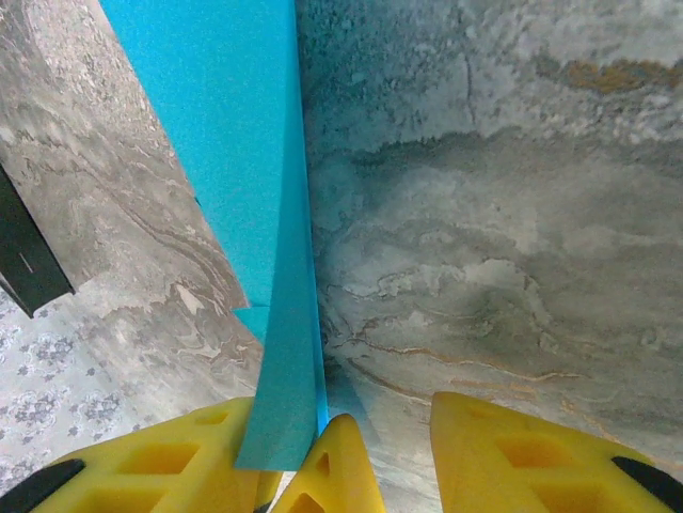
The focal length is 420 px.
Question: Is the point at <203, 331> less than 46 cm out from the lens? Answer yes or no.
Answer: Yes.

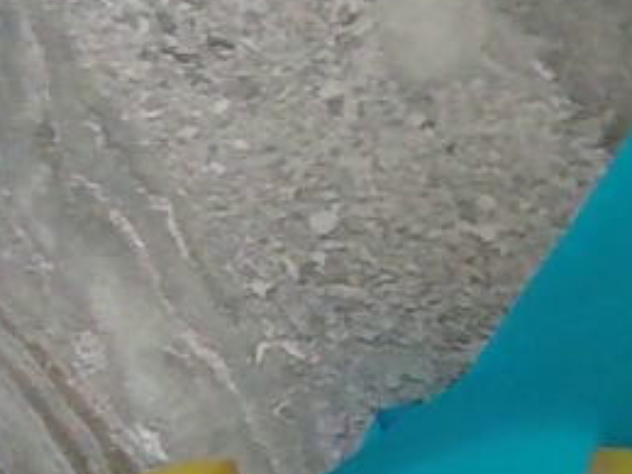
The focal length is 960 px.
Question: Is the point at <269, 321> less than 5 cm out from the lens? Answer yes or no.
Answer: No.

